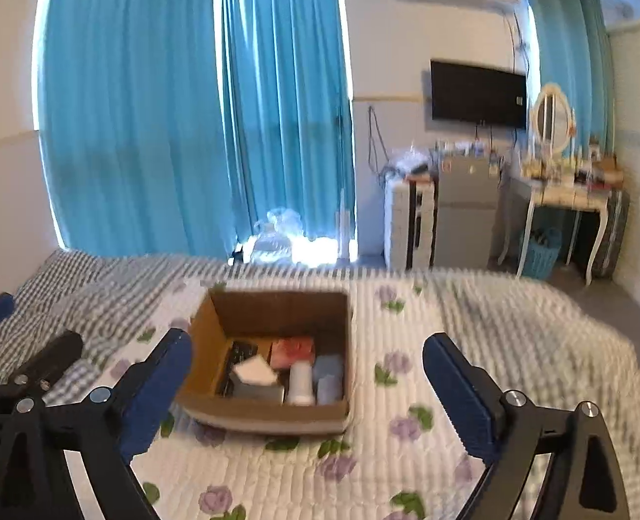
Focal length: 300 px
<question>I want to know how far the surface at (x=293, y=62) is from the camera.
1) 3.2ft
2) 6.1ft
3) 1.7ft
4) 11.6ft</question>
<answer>2) 6.1ft</answer>
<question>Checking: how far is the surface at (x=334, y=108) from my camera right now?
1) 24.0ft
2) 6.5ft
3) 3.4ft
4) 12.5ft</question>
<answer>2) 6.5ft</answer>
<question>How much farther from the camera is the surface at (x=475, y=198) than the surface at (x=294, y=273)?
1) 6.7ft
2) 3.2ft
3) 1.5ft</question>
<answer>2) 3.2ft</answer>
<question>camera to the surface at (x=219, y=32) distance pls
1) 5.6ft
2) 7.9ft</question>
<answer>1) 5.6ft</answer>
